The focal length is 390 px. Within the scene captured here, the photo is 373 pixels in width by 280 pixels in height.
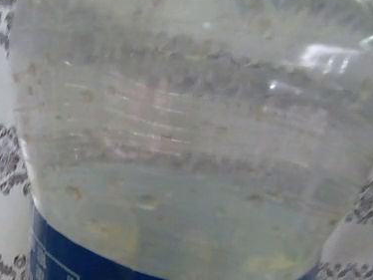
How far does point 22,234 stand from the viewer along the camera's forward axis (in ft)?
1.273

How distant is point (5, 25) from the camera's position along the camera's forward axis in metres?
0.365

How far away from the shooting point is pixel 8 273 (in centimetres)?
38.3

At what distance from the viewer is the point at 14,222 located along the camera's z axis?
0.383 m

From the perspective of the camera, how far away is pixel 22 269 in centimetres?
39.1

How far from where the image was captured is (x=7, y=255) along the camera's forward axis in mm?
381

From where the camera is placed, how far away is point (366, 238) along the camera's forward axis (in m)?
0.648

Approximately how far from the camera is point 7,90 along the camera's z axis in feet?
1.215

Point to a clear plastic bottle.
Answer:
(208, 130)

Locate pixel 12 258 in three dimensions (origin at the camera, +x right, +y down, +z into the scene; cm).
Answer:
(-18.3, 12.5, 38.5)
